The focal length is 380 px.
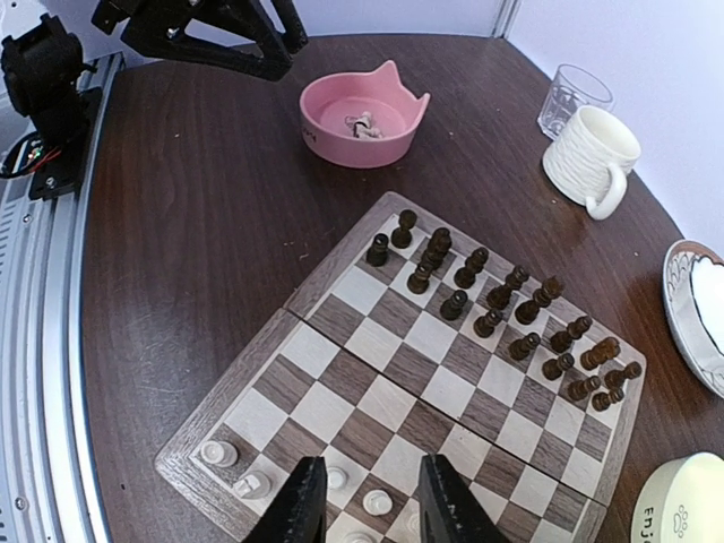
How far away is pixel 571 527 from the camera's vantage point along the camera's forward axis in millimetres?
201

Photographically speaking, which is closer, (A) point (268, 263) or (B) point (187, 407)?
(B) point (187, 407)

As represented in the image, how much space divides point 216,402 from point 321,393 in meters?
0.069

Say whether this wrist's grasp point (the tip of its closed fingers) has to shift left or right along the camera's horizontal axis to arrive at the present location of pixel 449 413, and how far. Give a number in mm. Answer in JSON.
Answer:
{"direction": "right", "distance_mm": 53}

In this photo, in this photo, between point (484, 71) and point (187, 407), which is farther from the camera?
point (484, 71)

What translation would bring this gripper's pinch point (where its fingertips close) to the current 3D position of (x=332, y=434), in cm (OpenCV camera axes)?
(-2.4, 4.9, 13.1)

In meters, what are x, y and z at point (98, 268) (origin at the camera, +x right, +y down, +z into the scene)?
(-0.236, 0.000, 0.281)

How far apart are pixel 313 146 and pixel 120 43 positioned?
1.412 feet

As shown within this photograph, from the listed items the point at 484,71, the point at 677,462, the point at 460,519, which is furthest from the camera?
the point at 484,71

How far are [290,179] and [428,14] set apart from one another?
499 mm

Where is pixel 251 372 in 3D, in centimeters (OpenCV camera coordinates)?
(-7.5, 6.8, 23.6)

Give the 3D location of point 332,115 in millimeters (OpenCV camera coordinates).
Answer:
(-40, -170, 405)

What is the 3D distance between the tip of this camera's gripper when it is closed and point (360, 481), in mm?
140

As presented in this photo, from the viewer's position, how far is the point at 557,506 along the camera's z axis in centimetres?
20.9

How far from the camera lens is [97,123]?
1.231ft

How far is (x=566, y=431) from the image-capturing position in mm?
239

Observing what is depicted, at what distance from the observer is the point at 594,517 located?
205 millimetres

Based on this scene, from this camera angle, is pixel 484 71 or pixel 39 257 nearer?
pixel 39 257

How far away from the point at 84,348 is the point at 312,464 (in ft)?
0.870

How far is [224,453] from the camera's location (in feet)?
0.650

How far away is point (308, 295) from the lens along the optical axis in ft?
0.888

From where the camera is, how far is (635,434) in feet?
0.874

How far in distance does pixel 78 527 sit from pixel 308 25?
2.331 feet

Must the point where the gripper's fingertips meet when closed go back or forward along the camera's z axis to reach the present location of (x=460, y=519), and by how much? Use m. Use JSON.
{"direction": "back", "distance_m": 0.031}

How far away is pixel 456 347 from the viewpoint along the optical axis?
265mm

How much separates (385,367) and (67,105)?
42.7cm

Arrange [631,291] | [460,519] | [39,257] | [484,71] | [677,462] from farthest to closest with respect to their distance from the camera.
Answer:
[484,71], [631,291], [39,257], [677,462], [460,519]
